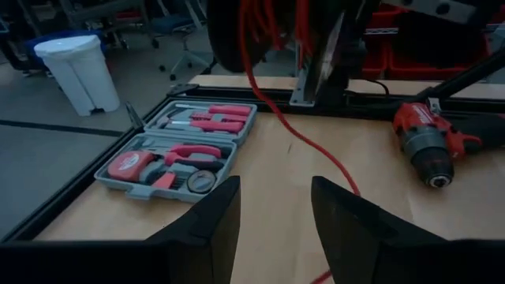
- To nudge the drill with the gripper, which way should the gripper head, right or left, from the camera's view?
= right
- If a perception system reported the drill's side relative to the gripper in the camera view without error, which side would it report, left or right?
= right
